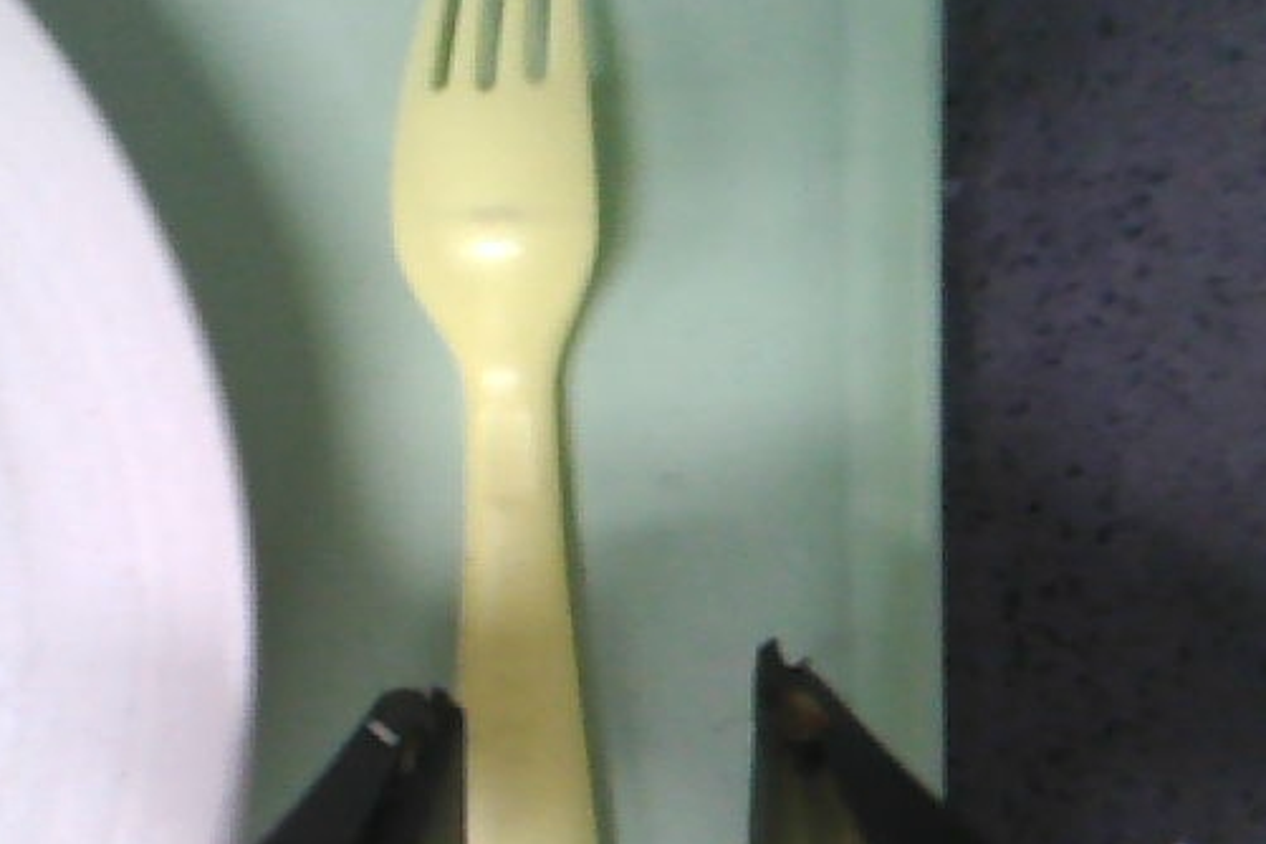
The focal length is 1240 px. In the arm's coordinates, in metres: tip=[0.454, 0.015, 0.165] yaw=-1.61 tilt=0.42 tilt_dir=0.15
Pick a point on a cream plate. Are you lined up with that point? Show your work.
Cream plate: at (16, 577)
Going straight down, the gripper lands at: (638, 695)
Offset right in the picture ≈ -0.083 m
Offset up in the picture ≈ 0.018 m
Picture right, in the arm's axes = (cos(yaw), sin(yaw)) = (cos(-1.61), sin(-1.61)) = (-0.039, -0.999)
Picture up, in the arm's axes = (-sin(yaw), cos(yaw)) = (0.999, -0.039)
Move = offset right × picture right + offset up × picture up = -0.083 × (-0.039, -0.999) + 0.018 × (0.999, -0.039) = (0.021, 0.082) m
Target = tip + move = (0.454, 0.015) + (0.021, 0.082) = (0.475, 0.097) m
Length of the move = √(0.021² + 0.082²) = 0.085 m
Lined up (within 0.02 m)? 0.085 ≥ 0.02, so no
